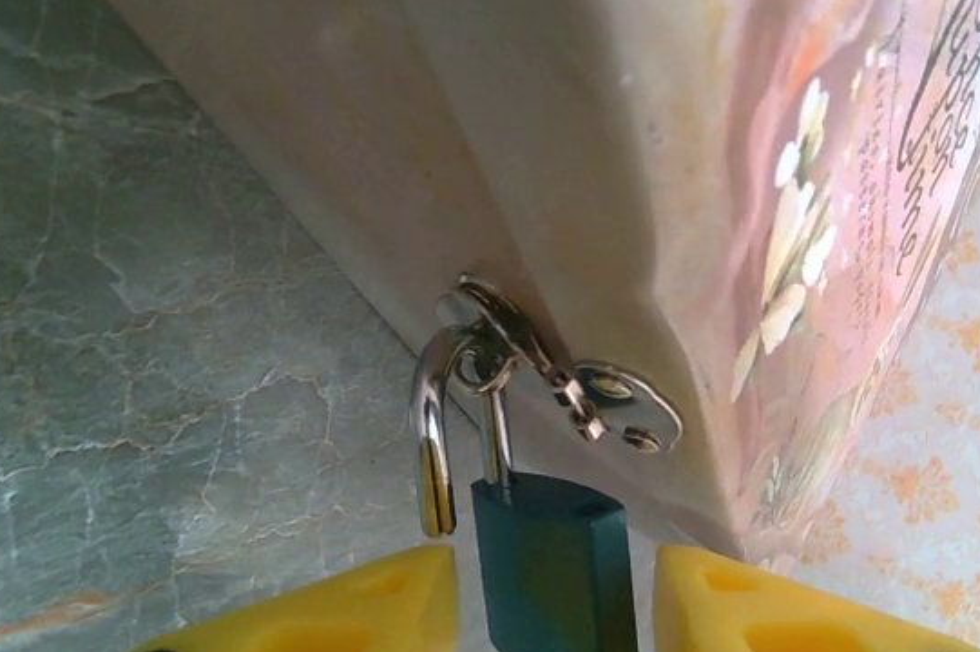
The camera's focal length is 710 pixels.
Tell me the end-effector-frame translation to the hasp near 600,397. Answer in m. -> It's 0.006 m right, 0.024 m up and 0.007 m forward in the gripper's frame.
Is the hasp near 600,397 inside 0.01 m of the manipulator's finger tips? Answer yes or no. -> No
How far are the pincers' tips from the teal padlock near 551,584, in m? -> It's 0.005 m.
